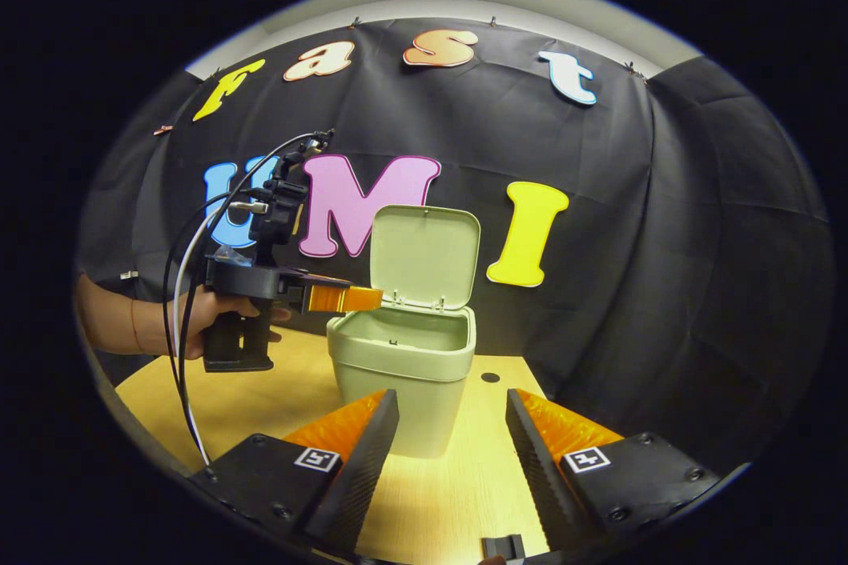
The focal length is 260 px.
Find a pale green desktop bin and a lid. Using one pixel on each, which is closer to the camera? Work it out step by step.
Pale green desktop bin: pixel (386, 346), depth ≈ 29.3 cm
Lid: pixel (425, 238), depth ≈ 44.0 cm
Comparison: 29.3 < 44.0
Closer to the camera: pale green desktop bin
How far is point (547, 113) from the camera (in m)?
0.49
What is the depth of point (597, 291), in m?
0.70
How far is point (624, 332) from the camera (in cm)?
64.4
